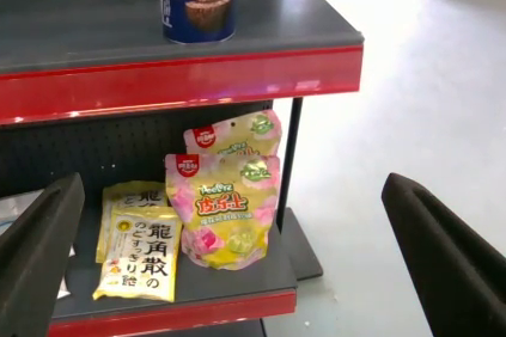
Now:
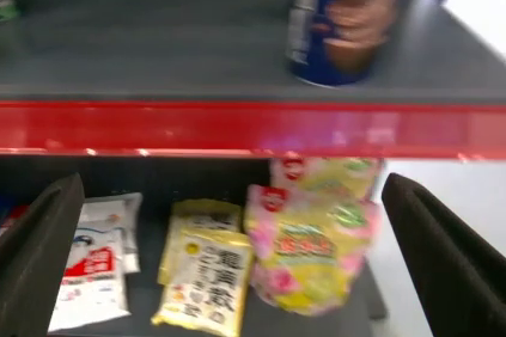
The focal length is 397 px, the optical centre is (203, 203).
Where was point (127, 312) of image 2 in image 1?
[67, 292]
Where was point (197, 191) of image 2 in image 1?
[125, 174]
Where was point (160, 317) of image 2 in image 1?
[100, 291]
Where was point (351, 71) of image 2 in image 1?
[213, 29]
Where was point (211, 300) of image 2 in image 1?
[146, 269]
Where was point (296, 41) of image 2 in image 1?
[165, 9]
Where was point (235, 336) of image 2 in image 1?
[170, 297]
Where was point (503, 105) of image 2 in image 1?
[334, 47]
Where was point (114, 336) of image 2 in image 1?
[57, 316]
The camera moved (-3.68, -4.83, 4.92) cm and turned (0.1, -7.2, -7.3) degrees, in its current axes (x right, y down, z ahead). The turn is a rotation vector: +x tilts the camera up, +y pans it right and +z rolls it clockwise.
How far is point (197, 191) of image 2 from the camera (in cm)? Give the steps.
Same point in image 1: (125, 174)
Lens distortion: small
Corrected for the turn = (125, 174) rotated by (-0.1, 7.2, 7.3) degrees = (180, 169)
Disparity in y = 169 - 191 = -22 px
Pixels from centre = 169 - 203 = -34 px
Depth = (focal length * move down - pixels from centre * move ahead) / disparity = (397 * (-4.83) - (-34) * 4.92) / (-22) = (-1917.51 - (-167.28)) / (-22) = -1750.23 / (-22) = 79.6 cm
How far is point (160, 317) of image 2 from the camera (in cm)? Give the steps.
Same point in image 1: (100, 291)
Lens distortion: small
Corrected for the turn = (100, 291) rotated by (-0.1, 7.2, 7.3) degrees = (142, 279)
Disparity in y = 279 - 317 = -38 px
Pixels from centre = 279 - 203 = 76 px
Depth = (focal length * move down - pixels from centre * move ahead) / disparity = (397 * (-4.83) - 76 * 4.92) / (-38) = (-1917.51 - 373.92) / (-38) = -2291.43 / (-38) = 60.3 cm
